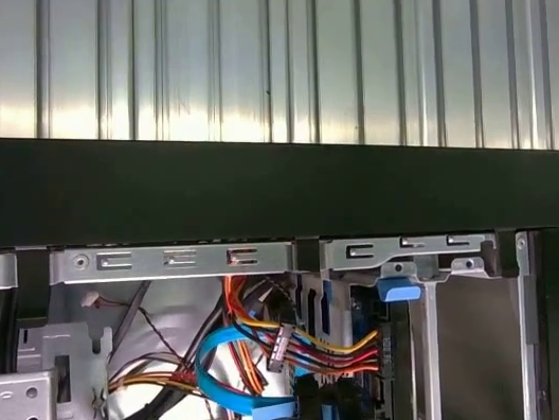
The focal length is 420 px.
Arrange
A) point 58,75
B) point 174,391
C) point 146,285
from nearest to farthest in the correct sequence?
point 174,391 → point 146,285 → point 58,75

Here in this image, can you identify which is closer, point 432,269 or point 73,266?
point 73,266

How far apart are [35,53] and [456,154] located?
291mm

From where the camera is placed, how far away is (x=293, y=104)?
0.345 metres

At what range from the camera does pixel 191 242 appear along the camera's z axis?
0.152 meters

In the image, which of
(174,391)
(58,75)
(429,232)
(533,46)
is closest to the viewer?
(429,232)

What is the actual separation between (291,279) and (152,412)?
115 millimetres

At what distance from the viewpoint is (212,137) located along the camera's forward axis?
328 mm

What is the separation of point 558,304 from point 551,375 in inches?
1.23

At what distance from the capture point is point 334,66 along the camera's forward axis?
1.164ft

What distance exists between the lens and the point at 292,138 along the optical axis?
34.2 centimetres

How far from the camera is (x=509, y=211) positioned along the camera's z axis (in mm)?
176

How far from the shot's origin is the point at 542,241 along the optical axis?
17.8 cm

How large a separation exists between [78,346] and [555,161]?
0.872ft

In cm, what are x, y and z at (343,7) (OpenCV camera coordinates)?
(5.5, -17.2, 36.1)

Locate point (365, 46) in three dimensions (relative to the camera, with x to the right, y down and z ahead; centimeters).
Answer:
(7.5, -14.1, 36.3)

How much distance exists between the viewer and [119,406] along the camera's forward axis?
0.295 metres

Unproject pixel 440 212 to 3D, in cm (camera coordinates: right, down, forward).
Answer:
(6.7, 0.1, 16.9)

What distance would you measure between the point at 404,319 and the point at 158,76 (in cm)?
25.1

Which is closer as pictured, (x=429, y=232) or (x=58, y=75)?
(x=429, y=232)

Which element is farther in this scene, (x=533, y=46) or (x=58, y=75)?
(x=533, y=46)

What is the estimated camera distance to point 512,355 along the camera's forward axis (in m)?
0.196

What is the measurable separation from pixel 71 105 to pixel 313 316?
22.7cm
